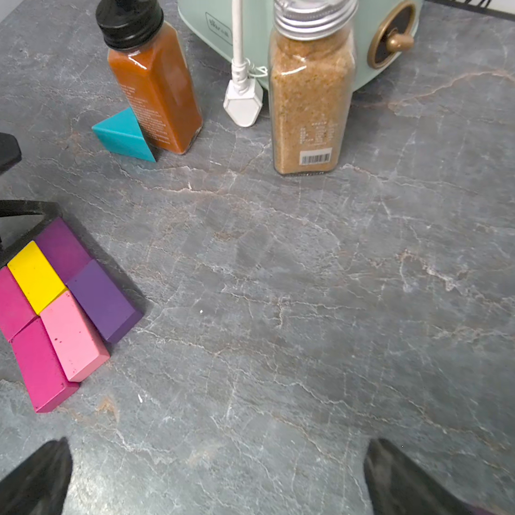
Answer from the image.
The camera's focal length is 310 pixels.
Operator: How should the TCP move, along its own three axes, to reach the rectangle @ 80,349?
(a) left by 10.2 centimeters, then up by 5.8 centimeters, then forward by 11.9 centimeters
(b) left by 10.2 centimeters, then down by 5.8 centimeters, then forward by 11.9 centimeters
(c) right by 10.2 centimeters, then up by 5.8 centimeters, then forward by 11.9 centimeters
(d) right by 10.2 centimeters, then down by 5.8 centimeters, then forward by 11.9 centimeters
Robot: b
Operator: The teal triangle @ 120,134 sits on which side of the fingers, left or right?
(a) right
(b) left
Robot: b
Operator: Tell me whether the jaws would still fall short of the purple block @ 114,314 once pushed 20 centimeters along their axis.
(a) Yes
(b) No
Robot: b
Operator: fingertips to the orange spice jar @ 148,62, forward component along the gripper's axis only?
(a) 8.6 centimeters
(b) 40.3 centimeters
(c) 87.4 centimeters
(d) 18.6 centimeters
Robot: d
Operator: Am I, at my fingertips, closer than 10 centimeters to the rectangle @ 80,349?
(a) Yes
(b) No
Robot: b
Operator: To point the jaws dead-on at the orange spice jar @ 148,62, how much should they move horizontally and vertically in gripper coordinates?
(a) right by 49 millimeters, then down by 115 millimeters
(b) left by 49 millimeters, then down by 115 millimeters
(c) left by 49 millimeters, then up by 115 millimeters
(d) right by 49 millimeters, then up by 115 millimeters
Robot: c
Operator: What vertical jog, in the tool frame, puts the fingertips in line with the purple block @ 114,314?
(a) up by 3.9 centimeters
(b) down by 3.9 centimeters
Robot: b
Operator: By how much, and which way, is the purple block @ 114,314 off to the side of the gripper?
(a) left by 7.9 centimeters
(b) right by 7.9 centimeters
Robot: a
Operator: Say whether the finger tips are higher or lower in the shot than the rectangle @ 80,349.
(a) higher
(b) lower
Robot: b
